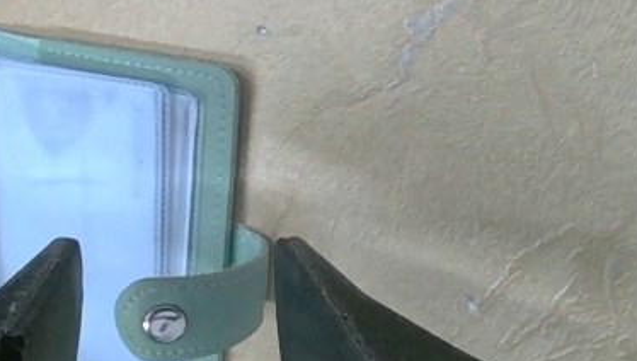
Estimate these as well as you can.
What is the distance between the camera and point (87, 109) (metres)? 0.185
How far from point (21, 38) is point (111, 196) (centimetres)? 5.1
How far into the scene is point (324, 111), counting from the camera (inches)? 6.9
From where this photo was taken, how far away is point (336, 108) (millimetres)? 174
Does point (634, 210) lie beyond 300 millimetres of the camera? Nope.
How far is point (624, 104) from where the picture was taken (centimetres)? 15.5
